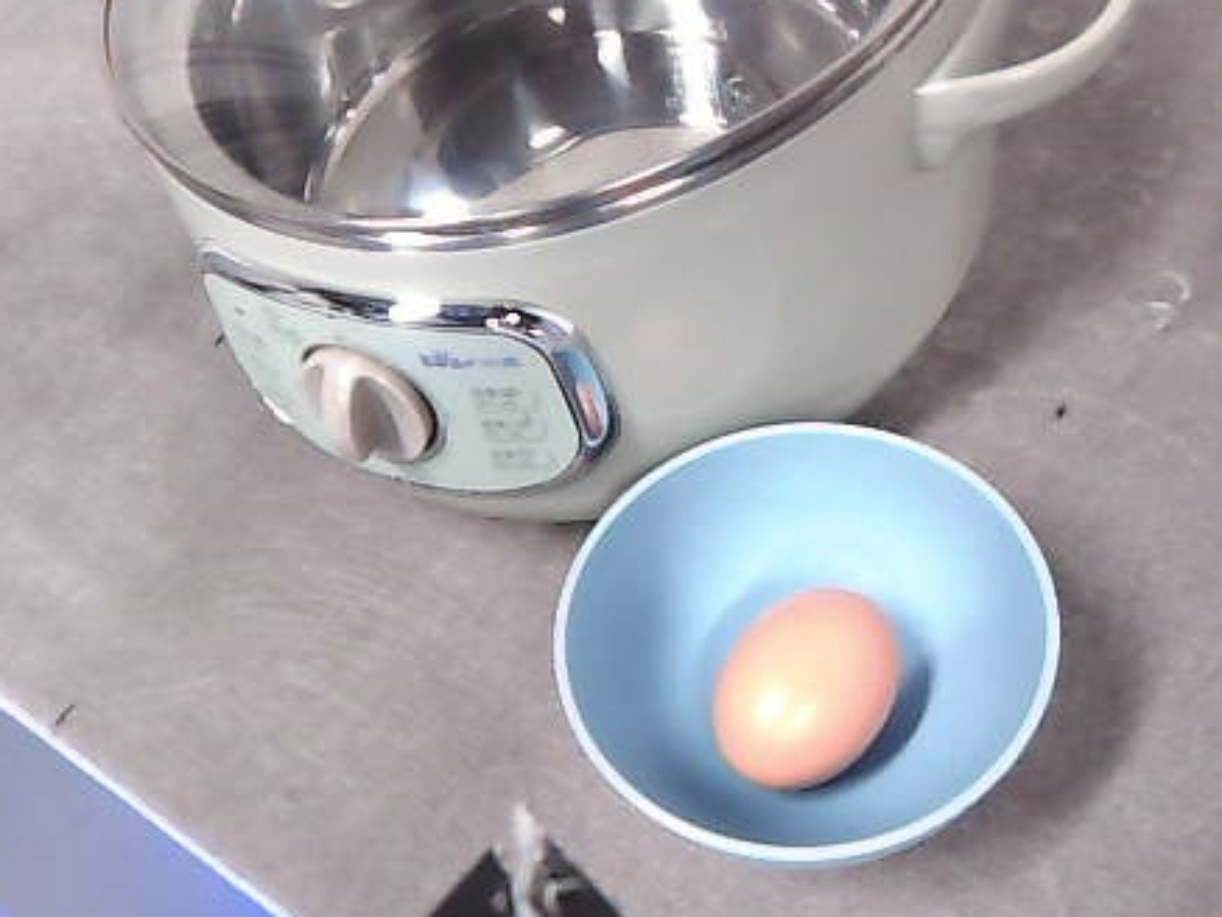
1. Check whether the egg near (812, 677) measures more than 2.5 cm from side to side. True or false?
true
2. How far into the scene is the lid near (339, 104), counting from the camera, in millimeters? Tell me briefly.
The lid near (339, 104) sits 408 mm from the camera.
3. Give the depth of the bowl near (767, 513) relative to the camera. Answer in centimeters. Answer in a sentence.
The distance between the lens and the bowl near (767, 513) is 35.4 cm.
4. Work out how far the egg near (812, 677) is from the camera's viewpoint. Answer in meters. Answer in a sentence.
Relative to the camera, the egg near (812, 677) sits at a depth of 0.320 m.
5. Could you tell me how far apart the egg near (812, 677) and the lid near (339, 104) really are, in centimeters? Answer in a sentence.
The vector from the egg near (812, 677) to the lid near (339, 104) has a length of 24.2 cm.
